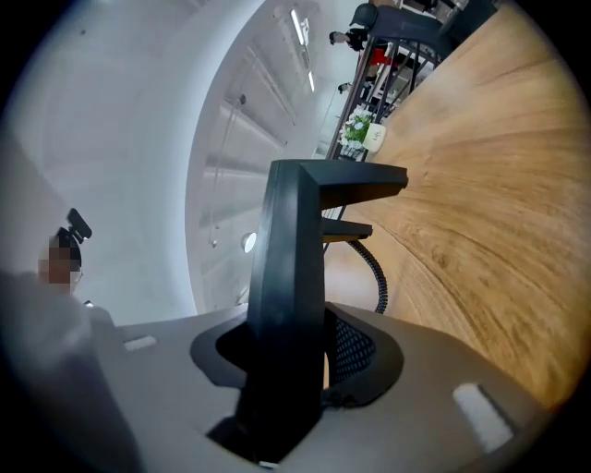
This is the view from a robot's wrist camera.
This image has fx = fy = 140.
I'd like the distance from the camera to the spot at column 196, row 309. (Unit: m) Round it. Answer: roughly 1.54m
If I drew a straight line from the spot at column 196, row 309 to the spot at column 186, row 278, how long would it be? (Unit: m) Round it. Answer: roughly 0.57m
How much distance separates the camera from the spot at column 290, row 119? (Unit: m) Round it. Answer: roughly 4.48m
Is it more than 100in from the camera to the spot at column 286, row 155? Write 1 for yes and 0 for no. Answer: 1
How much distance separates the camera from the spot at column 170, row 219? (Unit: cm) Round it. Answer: roughly 108cm
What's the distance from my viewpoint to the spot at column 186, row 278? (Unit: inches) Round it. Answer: roughly 52in
